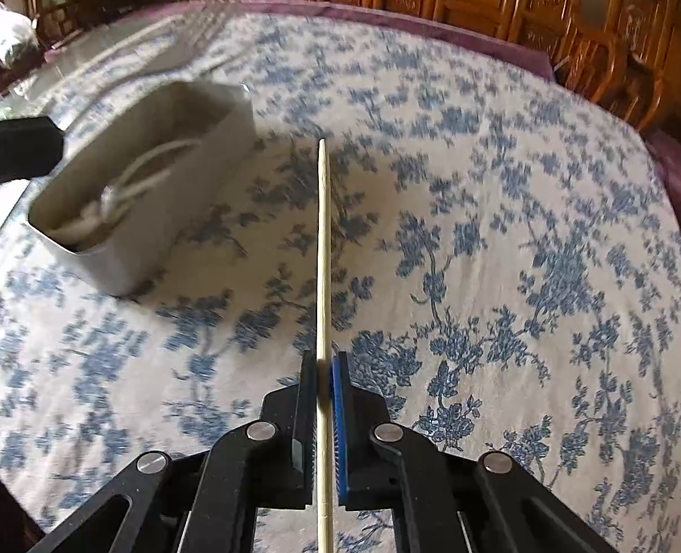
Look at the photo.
depth diff the surface at (354, 30) - the surface at (459, 302) (cm)	28.1
extra depth of the surface at (242, 4) over the surface at (370, 404) (cm)	90.6
the surface at (469, 399) depth estimate (cm)	19.7
viewer distance to the surface at (304, 248) (cm)	25.0
distance from the surface at (501, 217) to the surface at (469, 399) (cm)	16.3
the surface at (501, 217) camera depth (cm)	28.0
